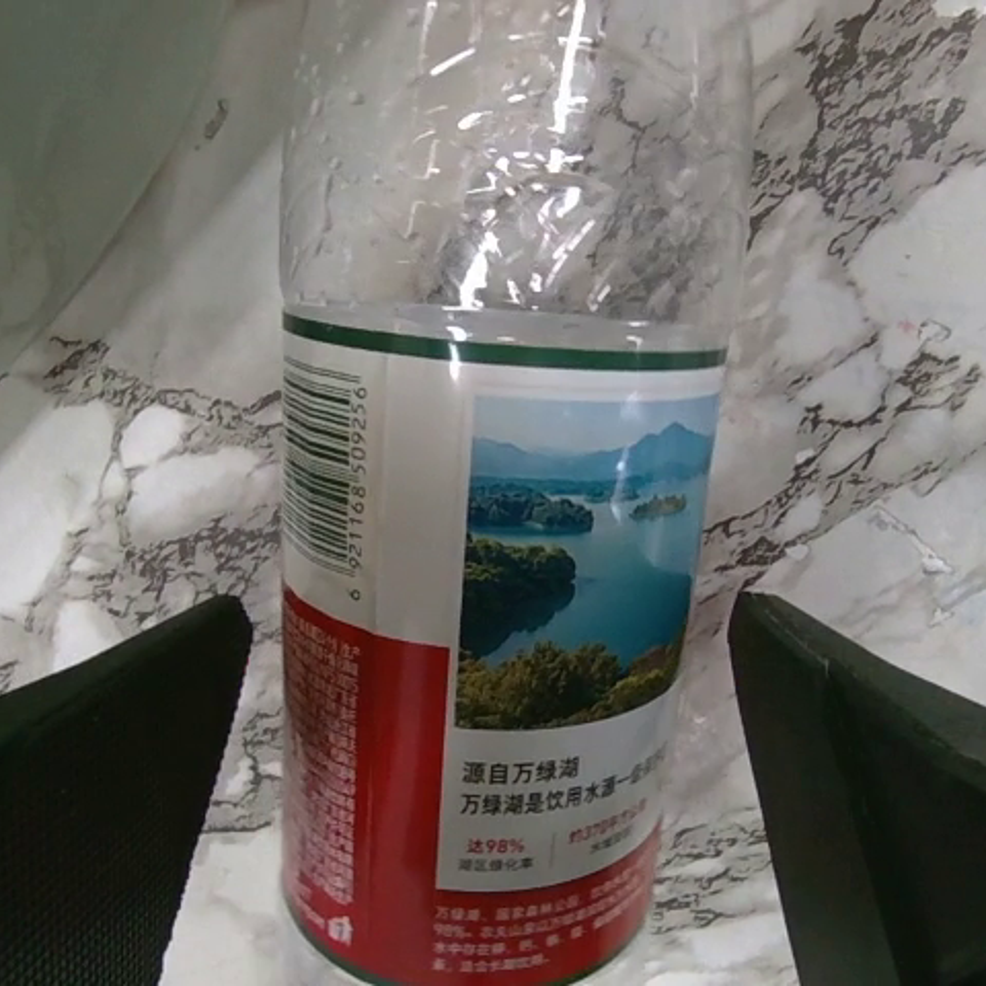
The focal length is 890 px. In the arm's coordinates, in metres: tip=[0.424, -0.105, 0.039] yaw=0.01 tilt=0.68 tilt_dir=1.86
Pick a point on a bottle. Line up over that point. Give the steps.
Bottle: pixel (518, 138)
Where the gripper would land: (486, 615)
Error right in the image: about 0.001 m
Error up in the image: about 0.079 m
Image right, in the arm's axes = (cos(yaw), sin(yaw)) = (cos(0.01), sin(0.01)) = (1.000, 0.010)
Image up, in the arm's axes = (-sin(yaw), cos(yaw)) = (-0.010, 1.000)
Move = error right * image right + error up * image up = 0.001 * (1.000, 0.010) + 0.079 * (-0.010, 1.000) = (0.000, 0.079) m
Target = tip + move = (0.424, -0.105) + (0.000, 0.079) = (0.424, -0.026) m
Distance to move = sqrt(0.000^2 + 0.079^2) = 0.079 m
Lined up already (within 0.02 m)? 0.079 >= 0.02, so no
